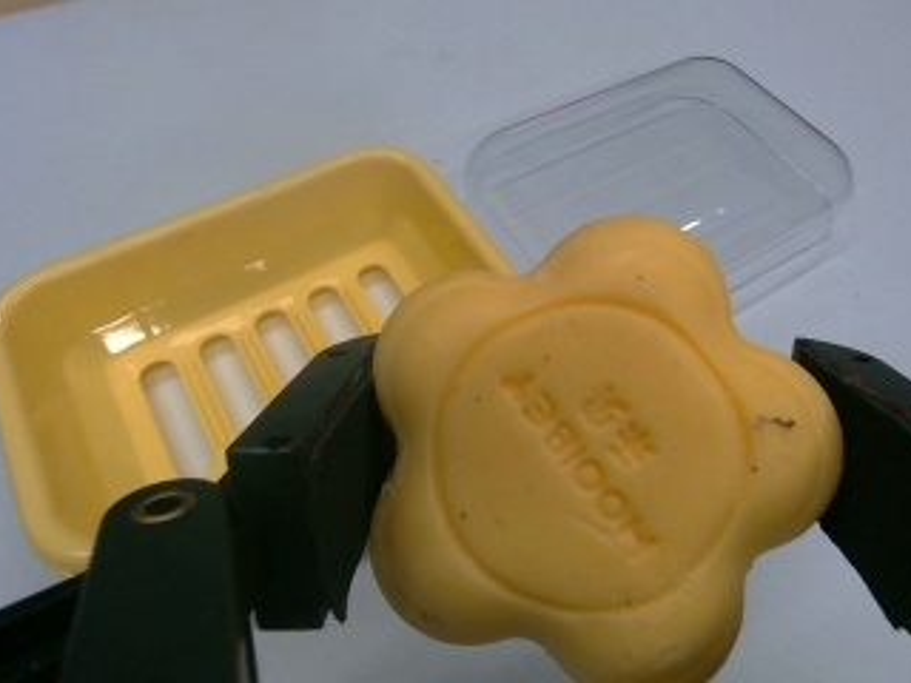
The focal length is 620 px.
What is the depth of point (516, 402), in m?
0.066
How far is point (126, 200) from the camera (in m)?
0.227
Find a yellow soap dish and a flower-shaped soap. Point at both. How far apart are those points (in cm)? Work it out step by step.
Yellow soap dish: pixel (146, 340), depth ≈ 18.5 cm
Flower-shaped soap: pixel (619, 439), depth ≈ 6.4 cm
Difference across the image ≈ 12.5 cm
Depth difference = 18.5 - 6.4 = 12.1 cm
Total distance = sqrt(difference across the image^2 + depth difference^2) = sqrt(12.5^2 + 12.1^2) = 17.4 cm
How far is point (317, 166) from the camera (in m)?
0.191
